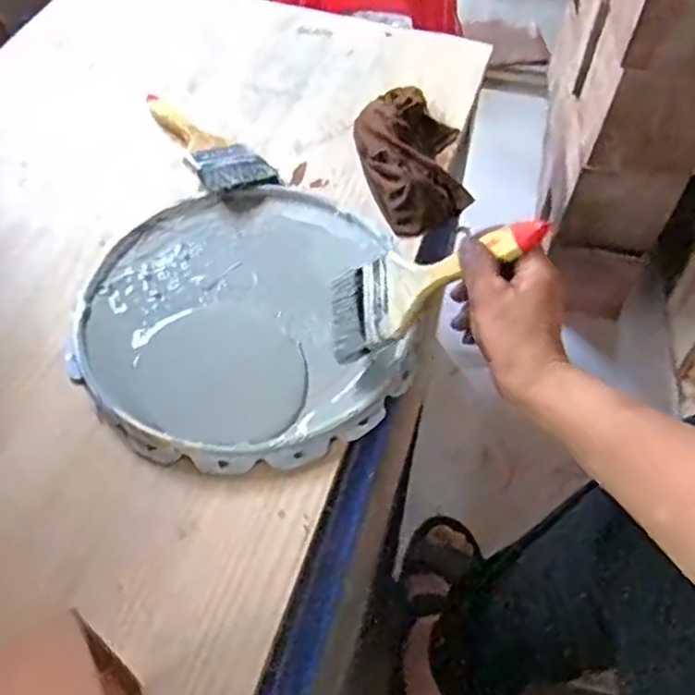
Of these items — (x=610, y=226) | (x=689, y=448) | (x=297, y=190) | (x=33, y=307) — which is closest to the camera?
(x=689, y=448)

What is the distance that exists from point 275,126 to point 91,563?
1.639 ft

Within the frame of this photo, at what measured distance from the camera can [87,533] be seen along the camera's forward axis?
1.731 feet

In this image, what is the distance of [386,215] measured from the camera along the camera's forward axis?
0.705 meters

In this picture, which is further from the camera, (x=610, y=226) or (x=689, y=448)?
(x=610, y=226)

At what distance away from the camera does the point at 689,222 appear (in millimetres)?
928

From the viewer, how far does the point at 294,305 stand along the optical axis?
0.638 m

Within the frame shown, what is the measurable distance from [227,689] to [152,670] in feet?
0.168

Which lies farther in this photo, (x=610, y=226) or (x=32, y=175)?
(x=610, y=226)

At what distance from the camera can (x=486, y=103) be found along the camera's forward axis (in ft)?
4.027

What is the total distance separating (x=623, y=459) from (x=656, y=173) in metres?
0.545

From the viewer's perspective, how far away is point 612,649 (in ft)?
2.152

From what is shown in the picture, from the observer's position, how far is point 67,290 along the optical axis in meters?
0.644

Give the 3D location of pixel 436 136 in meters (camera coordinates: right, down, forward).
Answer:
(0.094, -0.224, 0.753)

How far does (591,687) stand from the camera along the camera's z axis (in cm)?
65.6

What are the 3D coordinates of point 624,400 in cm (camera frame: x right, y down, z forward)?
(16.0, 3.1, 41.0)

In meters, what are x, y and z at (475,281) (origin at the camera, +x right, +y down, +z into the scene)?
(0.082, -0.042, 0.457)

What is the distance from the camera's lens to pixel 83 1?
0.917 metres

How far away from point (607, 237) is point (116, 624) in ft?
2.434

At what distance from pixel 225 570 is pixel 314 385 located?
0.163 meters

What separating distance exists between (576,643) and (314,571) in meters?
0.301

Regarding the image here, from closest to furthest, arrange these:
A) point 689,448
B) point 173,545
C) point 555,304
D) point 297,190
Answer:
point 689,448 < point 555,304 < point 173,545 < point 297,190

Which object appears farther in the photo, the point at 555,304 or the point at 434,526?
the point at 434,526
